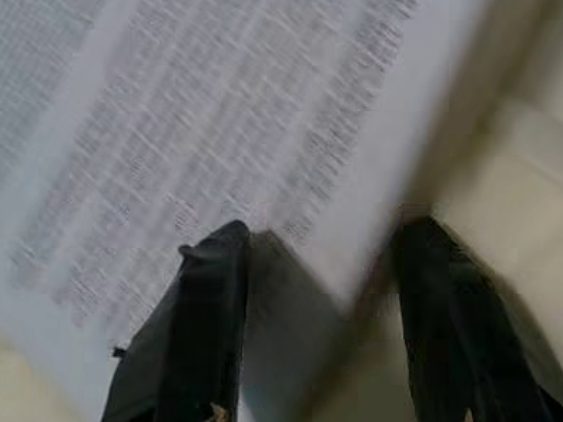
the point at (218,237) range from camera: 3.8 inches
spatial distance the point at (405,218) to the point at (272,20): 1.9 inches
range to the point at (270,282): 4.2 inches
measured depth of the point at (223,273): 3.4 inches
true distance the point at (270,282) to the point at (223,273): 0.8 inches
